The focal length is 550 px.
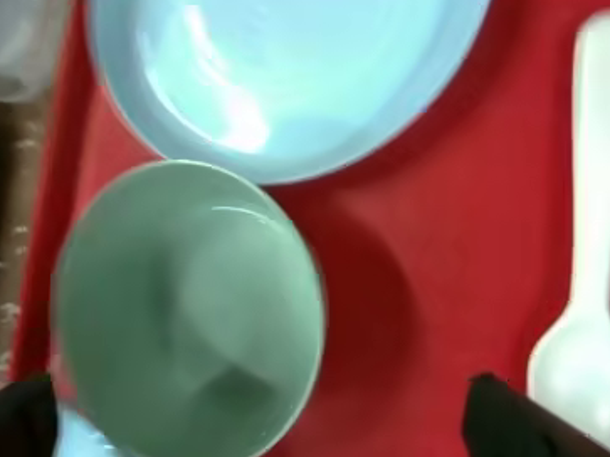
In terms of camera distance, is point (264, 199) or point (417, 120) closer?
point (264, 199)

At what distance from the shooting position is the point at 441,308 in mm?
220

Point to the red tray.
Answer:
(400,234)

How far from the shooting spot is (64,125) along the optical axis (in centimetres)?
27.2

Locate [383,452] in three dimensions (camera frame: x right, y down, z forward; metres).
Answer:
(0.031, 0.090, 0.227)

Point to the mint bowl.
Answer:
(185,318)

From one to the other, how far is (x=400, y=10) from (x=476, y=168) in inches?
2.79

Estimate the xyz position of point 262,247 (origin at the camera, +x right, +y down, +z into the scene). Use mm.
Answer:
(-19, 8, 239)

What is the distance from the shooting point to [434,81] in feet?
0.674

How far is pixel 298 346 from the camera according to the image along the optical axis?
0.234m

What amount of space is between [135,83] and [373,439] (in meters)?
0.193

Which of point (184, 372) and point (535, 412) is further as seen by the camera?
point (184, 372)

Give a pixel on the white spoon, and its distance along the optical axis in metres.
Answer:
[594,234], 0.194 metres

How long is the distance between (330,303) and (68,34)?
0.636 ft

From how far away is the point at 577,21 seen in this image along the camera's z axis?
20.4 centimetres

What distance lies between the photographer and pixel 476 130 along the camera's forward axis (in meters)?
0.215

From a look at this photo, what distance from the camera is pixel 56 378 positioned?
0.922ft

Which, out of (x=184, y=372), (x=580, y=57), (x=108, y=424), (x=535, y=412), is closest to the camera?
(x=535, y=412)

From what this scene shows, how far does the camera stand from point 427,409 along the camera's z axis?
0.221 meters

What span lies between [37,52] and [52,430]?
25.5cm
